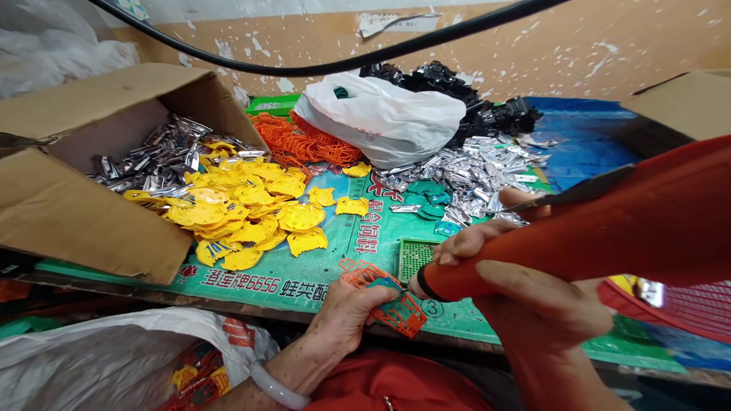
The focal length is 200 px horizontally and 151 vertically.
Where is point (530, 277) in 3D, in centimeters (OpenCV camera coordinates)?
(7.9, 4.5, 10.1)

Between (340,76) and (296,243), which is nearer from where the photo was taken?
(296,243)

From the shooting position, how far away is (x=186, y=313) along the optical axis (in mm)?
259

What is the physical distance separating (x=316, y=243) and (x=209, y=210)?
19.7cm

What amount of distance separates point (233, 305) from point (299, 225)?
0.178 metres

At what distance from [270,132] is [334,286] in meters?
0.485

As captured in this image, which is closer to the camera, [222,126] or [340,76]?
[340,76]

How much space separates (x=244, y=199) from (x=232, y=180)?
0.277ft

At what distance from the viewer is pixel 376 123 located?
389 mm

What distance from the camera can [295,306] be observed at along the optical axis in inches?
10.88

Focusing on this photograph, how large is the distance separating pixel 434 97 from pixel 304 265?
47.1cm

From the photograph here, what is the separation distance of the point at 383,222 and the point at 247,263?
0.257 meters

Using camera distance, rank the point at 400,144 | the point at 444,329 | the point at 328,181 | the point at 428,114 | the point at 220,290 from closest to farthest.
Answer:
the point at 444,329
the point at 220,290
the point at 428,114
the point at 400,144
the point at 328,181

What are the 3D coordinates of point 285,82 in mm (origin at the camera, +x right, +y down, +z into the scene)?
(-295, -598, 727)

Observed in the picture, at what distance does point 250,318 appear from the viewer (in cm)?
36.4

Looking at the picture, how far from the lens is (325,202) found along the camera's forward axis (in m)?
0.433

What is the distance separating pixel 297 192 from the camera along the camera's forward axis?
40.6 centimetres

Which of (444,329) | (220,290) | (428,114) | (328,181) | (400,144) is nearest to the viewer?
(444,329)

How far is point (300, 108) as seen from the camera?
1.591 ft

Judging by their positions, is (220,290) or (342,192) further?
(342,192)

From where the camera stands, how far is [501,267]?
10.6 cm

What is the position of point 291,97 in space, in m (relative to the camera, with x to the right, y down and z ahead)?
(-0.286, -0.555, 0.765)

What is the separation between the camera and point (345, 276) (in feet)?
0.836
